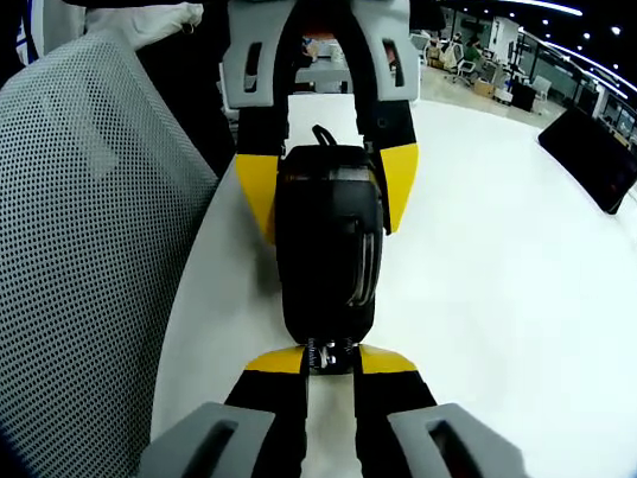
Figure out the depth difference between the spot at [163, 249] and the closer tape measure @ [332, 247]
(A) 8.6 centimeters (B) 4.6 centimeters
A
The spot at [119, 214] is less than 10 centimeters from camera, true?
(A) No (B) Yes
A
Could you figure out which of the spot at [285, 173] and the spot at [497, 64] is farther away?
(A) the spot at [285, 173] (B) the spot at [497, 64]
B
Between the tape measure @ [332, 247] and the spot at [163, 249], what's the distance?
(A) 7.7 centimeters (B) 15.8 centimeters
B
What's the distance from my viewpoint to the spot at [183, 352]?
(A) 12.5 centimeters (B) 22.6 centimeters
A
